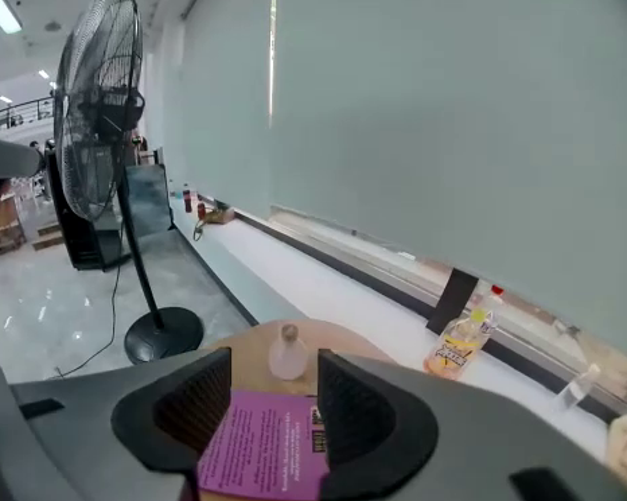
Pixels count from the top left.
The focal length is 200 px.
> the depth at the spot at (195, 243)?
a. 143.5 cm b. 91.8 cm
a
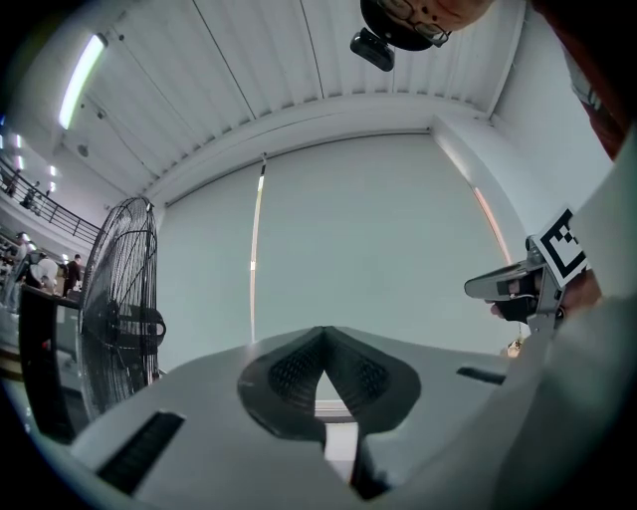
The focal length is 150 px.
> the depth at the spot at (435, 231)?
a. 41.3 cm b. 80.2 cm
b
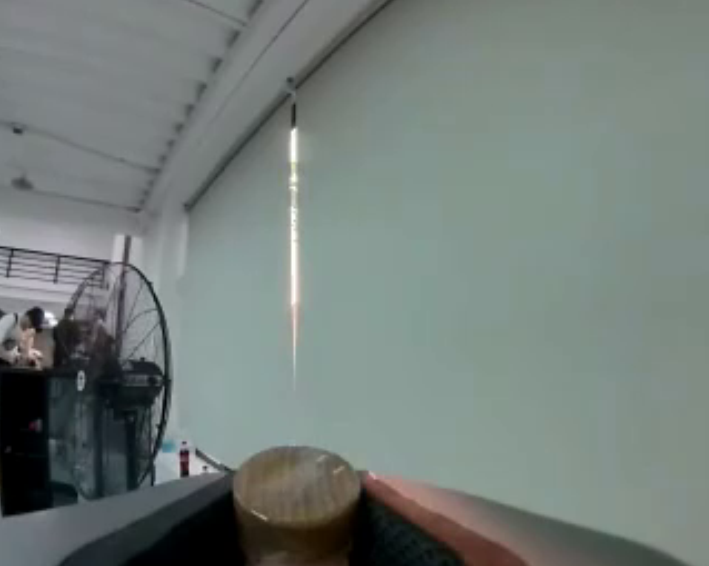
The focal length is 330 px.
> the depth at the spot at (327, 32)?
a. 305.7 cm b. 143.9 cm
b
